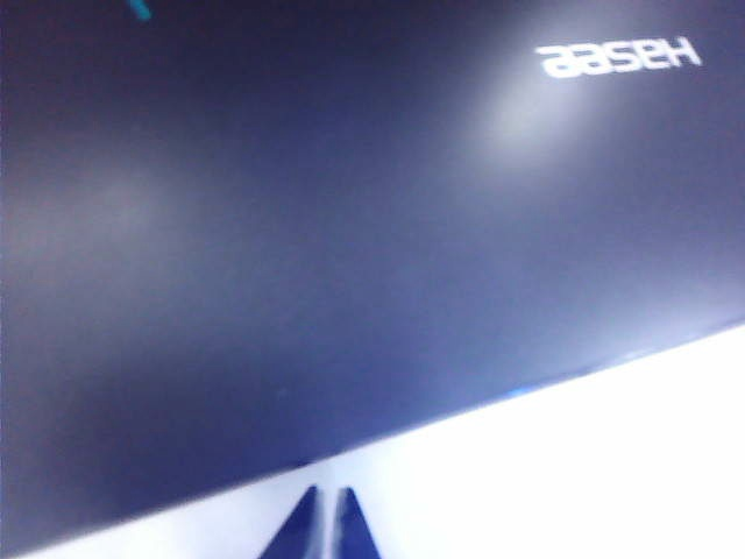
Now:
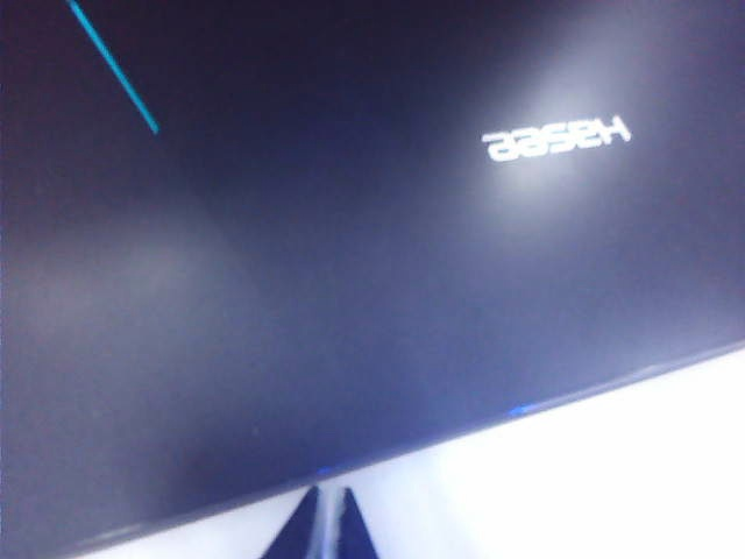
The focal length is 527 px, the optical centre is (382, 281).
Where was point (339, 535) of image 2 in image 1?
on the gripper
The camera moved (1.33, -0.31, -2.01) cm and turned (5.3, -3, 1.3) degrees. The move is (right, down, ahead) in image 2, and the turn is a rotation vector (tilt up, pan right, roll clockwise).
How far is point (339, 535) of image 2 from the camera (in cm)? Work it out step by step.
Match in image 1: it moves with the camera, so can't triangulate
Estimated depth ≈ 8.2 cm
